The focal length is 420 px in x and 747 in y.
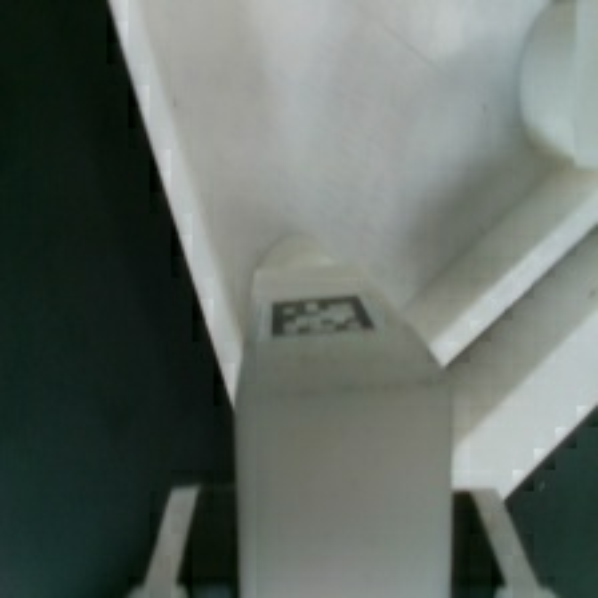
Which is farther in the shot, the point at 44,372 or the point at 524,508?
the point at 524,508

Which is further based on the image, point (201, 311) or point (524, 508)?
point (524, 508)

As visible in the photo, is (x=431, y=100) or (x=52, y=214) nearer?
(x=52, y=214)

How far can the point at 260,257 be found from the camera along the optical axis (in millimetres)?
151

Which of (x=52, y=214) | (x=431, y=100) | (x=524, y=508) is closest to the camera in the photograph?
(x=52, y=214)

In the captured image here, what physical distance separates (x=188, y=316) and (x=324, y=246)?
5.1cm

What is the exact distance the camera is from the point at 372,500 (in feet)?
0.210

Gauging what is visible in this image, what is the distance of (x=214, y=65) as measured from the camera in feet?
0.461

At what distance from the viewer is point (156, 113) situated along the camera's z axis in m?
0.114

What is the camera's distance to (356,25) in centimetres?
14.9

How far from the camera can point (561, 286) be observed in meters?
0.151

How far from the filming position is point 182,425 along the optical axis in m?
0.152

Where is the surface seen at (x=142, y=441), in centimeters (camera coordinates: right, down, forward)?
(-5.7, 2.9, 15.0)

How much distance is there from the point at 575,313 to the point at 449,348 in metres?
0.048

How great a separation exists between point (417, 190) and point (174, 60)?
0.091m

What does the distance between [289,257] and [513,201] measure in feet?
0.302

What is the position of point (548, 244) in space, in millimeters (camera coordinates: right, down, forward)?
(84, -10, 146)

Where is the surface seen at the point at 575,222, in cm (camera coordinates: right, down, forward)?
(9.5, -1.4, 14.8)

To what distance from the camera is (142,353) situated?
14.7 centimetres

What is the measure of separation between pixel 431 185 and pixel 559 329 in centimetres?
5.2

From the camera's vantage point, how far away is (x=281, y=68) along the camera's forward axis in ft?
0.476

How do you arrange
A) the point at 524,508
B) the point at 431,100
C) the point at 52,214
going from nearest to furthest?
the point at 52,214 < the point at 431,100 < the point at 524,508

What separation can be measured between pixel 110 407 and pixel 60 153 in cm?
5.0
